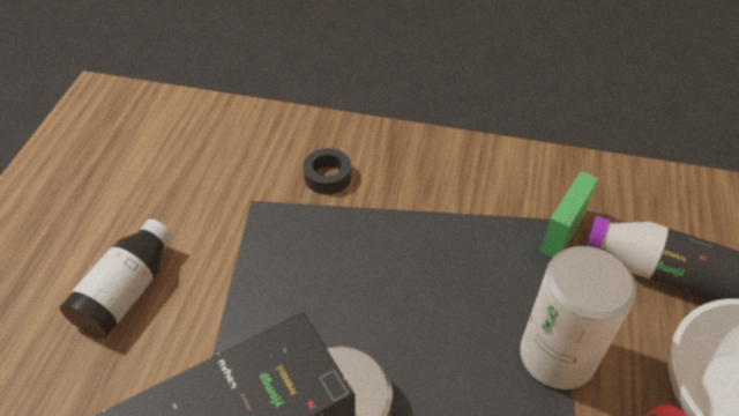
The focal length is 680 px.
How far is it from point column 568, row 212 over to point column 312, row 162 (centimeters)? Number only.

27

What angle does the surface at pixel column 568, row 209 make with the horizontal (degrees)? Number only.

0

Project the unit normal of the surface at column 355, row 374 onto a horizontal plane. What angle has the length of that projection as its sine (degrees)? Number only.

0

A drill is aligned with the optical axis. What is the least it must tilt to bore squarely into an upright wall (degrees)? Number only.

50

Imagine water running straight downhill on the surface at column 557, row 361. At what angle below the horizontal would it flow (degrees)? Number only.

90

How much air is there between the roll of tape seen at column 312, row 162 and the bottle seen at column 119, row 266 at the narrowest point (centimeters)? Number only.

15

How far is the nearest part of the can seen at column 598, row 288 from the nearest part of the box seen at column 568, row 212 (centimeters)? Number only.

7

